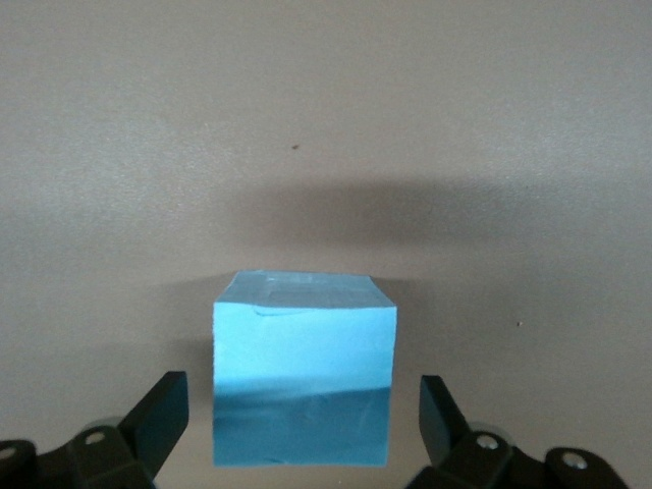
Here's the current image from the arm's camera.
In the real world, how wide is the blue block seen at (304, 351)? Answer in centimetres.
Approximately 5.6 cm
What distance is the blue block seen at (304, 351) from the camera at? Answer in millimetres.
Approximately 123 mm
